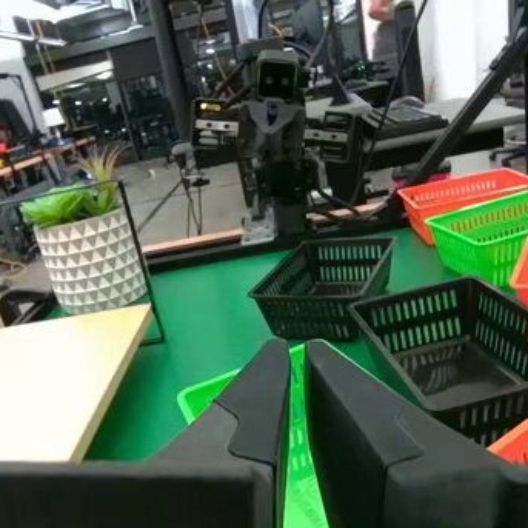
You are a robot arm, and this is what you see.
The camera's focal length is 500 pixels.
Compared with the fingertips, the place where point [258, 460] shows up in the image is lower.
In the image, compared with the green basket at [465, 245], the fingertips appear lower.
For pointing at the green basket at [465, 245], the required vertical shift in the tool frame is down.
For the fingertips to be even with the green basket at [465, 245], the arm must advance 375 millimetres.
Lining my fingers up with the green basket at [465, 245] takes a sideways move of 204 millimetres right.
